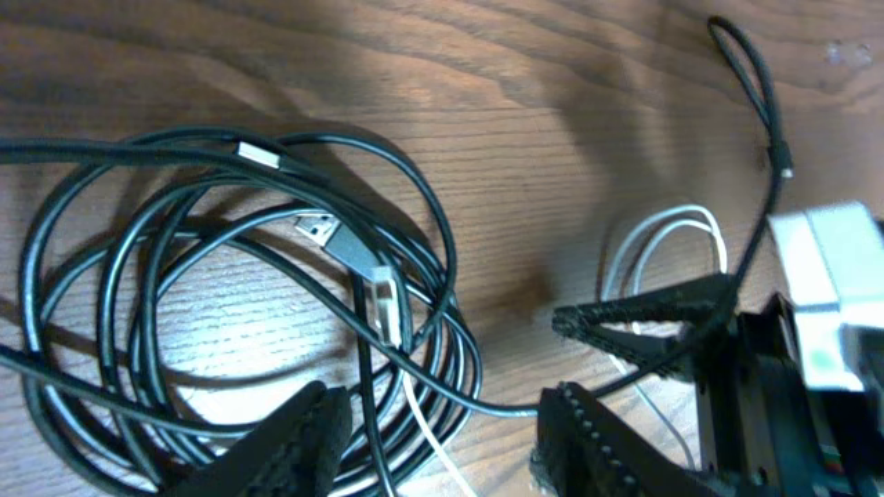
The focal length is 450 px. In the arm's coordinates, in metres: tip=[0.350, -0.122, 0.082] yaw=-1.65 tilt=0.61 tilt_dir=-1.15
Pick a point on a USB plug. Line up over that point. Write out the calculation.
USB plug: at (316, 225)
Going straight down, the gripper lands at: (325, 308)
Error right in the image ≈ 0.000 m
Error up in the image ≈ 0.029 m
Image right, in the arm's axes = (cos(yaw), sin(yaw)) = (cos(-1.65), sin(-1.65)) = (-0.079, -0.997)
Image up, in the arm's axes = (-sin(yaw), cos(yaw)) = (0.997, -0.079)
Move = error right × image right + error up × image up = 0.000 × (-0.079, -0.997) + 0.029 × (0.997, -0.079) = (0.029, -0.002) m
New position = tip + move = (0.350, -0.122) + (0.029, -0.002) = (0.379, -0.124) m
Distance to move = √(0.029² + (-0.002)²) = 0.029 m
Lined up to begin with (within 0.02 m)? 0.029 ≥ 0.02, so no
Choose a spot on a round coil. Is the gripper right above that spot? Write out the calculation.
Round coil: at (83, 276)
Going straight down, the gripper lands at: (325, 308)
Error right in the image ≈ -0.070 m
Error up in the image ≈ 0.018 m
Image right, in the arm's axes = (cos(yaw), sin(yaw)) = (cos(-1.65), sin(-1.65)) = (-0.079, -0.997)
Image up, in the arm's axes = (-sin(yaw), cos(yaw)) = (0.997, -0.079)
Move = error right × image right + error up × image up = -0.070 × (-0.079, -0.997) + 0.018 × (0.997, -0.079) = (0.023, 0.068) m
New position = tip + move = (0.350, -0.122) + (0.023, 0.068) = (0.373, -0.054) m
Distance to move = √(0.023² + 0.068²) = 0.072 m
Lined up (within 0.02 m)? 0.072 ≥ 0.02, so no
